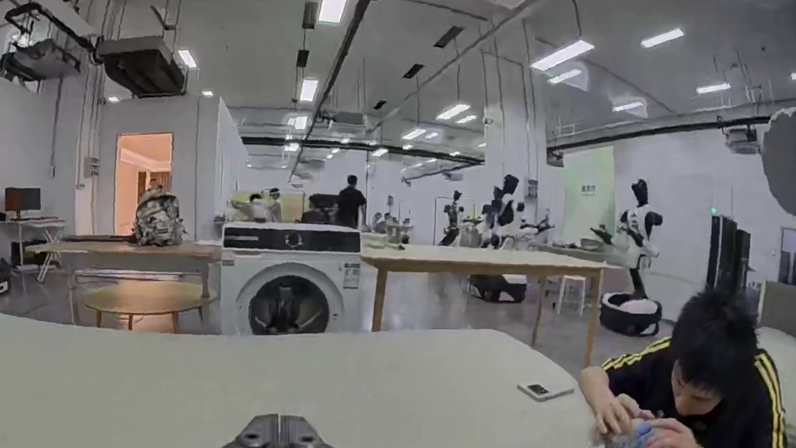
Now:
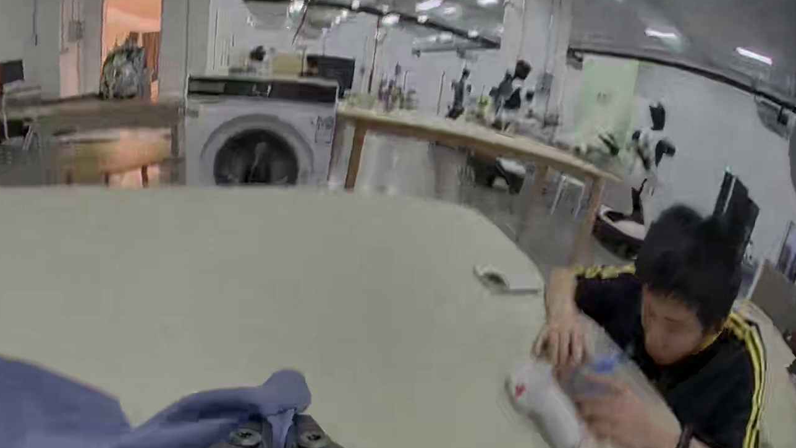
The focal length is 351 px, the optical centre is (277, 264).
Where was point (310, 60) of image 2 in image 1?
[312, 201]
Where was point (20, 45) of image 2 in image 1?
[39, 174]
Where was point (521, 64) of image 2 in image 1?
[509, 179]
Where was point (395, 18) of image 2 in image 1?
[384, 150]
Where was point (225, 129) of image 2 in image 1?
[260, 277]
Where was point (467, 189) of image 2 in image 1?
[474, 307]
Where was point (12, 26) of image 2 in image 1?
[32, 153]
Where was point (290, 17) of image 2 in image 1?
[286, 157]
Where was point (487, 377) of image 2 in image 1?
out of view
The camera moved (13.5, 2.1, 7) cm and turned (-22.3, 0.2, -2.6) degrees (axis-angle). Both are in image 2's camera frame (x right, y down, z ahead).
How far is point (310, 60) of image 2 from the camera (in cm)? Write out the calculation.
Match in image 1: (312, 201)
Lens distortion: too large to triangulate
Estimated depth ≈ 605.8 cm
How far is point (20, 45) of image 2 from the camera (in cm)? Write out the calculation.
Match in image 1: (39, 174)
Lens distortion: too large to triangulate
Estimated depth ≈ 395.3 cm
